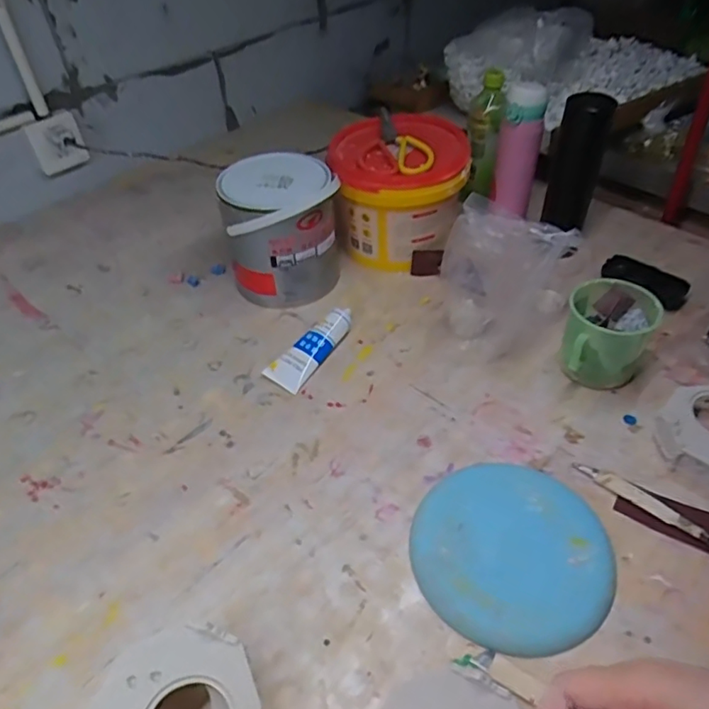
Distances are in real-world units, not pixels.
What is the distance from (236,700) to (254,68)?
4.213 ft

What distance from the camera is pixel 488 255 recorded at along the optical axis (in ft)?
2.20

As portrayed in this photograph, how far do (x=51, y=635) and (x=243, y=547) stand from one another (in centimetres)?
18.1

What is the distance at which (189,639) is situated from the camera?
1.410ft

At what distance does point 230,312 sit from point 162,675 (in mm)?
515

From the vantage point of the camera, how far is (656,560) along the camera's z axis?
54.3 cm

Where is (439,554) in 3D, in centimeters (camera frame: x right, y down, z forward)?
(8.1, 18.9, 53.4)

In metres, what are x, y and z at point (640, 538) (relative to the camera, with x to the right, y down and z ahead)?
(0.284, 0.183, 0.559)

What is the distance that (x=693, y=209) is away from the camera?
3.544ft

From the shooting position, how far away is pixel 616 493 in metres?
0.59

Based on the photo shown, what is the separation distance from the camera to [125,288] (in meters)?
0.88

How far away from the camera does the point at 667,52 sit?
134.7 centimetres

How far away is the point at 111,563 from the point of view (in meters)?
0.56

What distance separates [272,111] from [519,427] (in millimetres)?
1047

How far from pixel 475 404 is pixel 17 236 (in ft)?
2.87

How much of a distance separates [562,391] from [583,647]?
0.31 m

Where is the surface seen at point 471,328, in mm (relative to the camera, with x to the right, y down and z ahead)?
(157, -35, 755)

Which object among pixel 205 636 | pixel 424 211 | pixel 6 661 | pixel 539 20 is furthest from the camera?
pixel 539 20

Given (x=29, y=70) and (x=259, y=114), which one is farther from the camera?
(x=259, y=114)

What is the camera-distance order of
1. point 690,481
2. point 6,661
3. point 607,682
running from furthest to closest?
point 690,481 → point 6,661 → point 607,682

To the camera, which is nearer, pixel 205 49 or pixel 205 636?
pixel 205 636

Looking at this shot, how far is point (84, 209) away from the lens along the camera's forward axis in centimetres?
109.7
